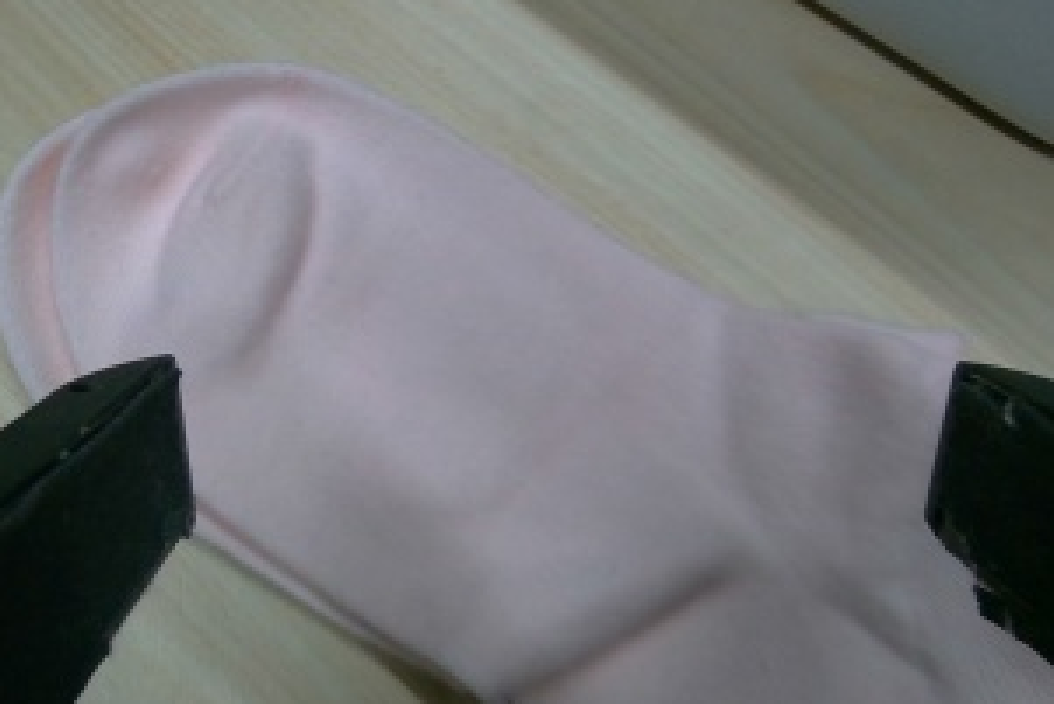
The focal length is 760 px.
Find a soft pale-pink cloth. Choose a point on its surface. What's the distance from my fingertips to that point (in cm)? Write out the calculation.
Where the fingertips would meet: pixel (549, 380), depth ≈ 11.2 cm
Soft pale-pink cloth: pixel (569, 467), depth ≈ 13.5 cm
Ahead = object depth − fingertip depth = 13.5 − 11.2 = 2.3 cm
Right of the fingertips ≈ 0.5 cm
Down from the fingertips ≈ 1.7 cm
Straight-line distance = √(ahead² + right² + down²) = √(2.3² + 0.5² + 1.7²) = 2.9 cm
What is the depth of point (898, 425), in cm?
13.8
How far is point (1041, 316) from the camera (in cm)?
14.6
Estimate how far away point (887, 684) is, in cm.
12.3
